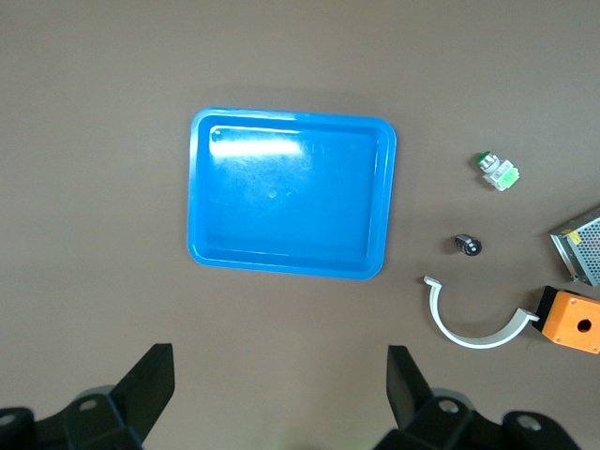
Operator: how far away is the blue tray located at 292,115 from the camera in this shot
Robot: 576 mm.
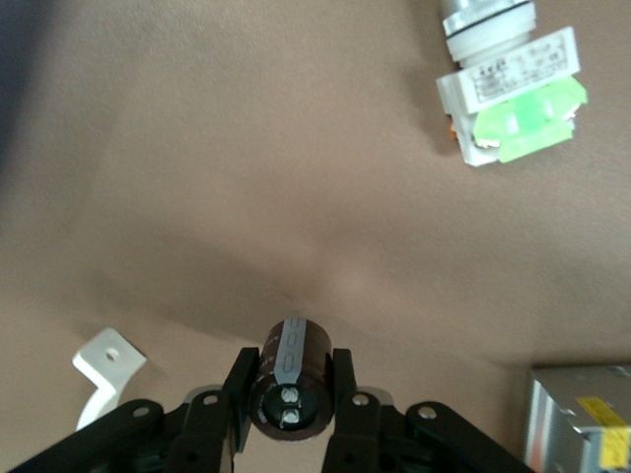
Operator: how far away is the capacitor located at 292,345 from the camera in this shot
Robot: 146 mm.
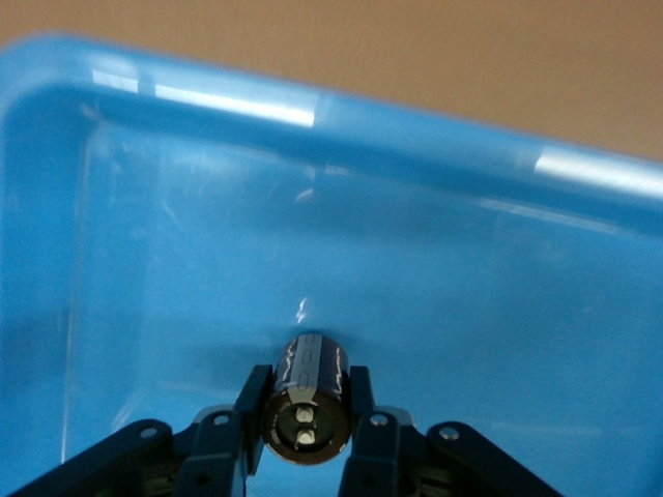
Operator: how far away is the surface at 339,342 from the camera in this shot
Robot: 175 mm.
